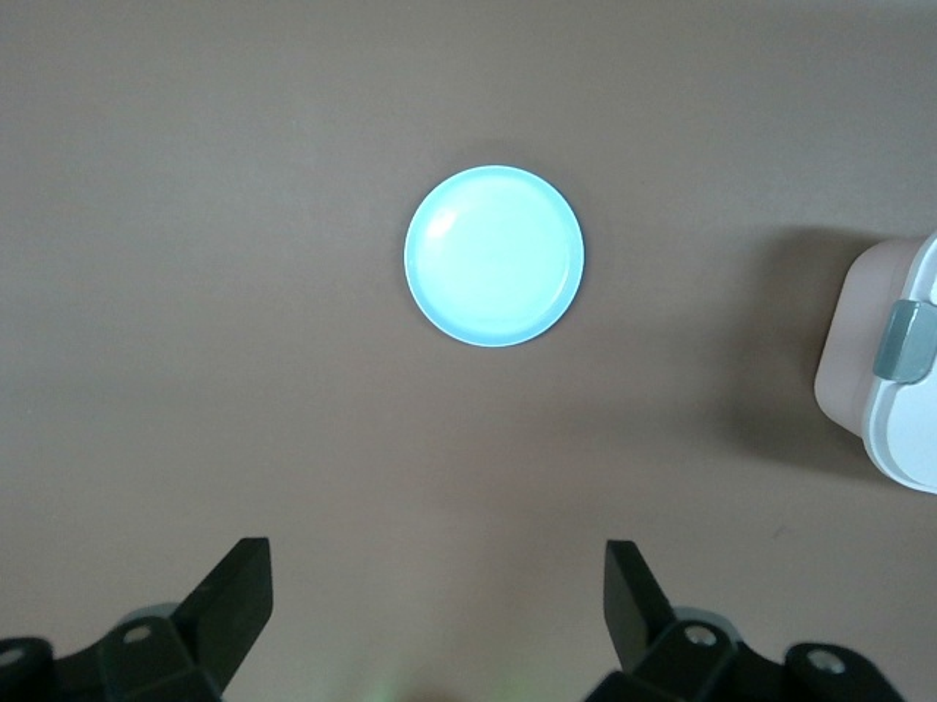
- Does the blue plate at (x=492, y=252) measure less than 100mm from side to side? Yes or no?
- no
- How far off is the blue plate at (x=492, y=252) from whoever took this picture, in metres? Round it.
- It's about 0.60m away.
